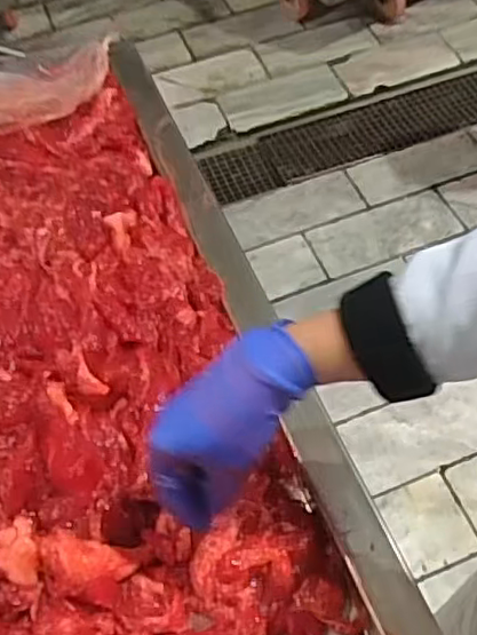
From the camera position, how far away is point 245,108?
7.537 ft

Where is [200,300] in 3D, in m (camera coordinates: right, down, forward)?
(-0.033, -0.014, 0.696)

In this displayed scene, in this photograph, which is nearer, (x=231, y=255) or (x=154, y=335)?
(x=154, y=335)

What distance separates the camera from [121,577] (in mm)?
525

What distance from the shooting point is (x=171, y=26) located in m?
2.66

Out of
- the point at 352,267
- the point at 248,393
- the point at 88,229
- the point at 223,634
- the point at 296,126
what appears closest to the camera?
the point at 248,393

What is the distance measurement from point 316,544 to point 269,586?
0.05 m

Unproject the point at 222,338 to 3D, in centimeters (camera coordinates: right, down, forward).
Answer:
(-1.2, 2.0, 65.8)

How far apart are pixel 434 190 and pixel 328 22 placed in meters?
0.85

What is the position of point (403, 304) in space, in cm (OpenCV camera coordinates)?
(9.4, -0.7, 40.3)

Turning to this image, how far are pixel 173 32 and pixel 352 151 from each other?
2.856ft

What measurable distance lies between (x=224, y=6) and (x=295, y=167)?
2.531 feet

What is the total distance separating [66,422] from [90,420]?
1.8 cm

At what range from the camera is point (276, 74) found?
2384 mm

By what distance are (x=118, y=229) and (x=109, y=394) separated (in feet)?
0.61

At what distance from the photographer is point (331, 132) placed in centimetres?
223.4

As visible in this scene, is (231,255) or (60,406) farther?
(231,255)

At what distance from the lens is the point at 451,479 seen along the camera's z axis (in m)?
1.40

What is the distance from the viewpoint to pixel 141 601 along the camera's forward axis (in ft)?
1.73

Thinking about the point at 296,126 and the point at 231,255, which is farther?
the point at 296,126

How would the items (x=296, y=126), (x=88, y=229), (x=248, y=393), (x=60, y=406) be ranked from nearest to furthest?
1. (x=248, y=393)
2. (x=60, y=406)
3. (x=88, y=229)
4. (x=296, y=126)

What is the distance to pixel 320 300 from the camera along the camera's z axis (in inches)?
71.18

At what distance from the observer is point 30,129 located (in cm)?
87.8
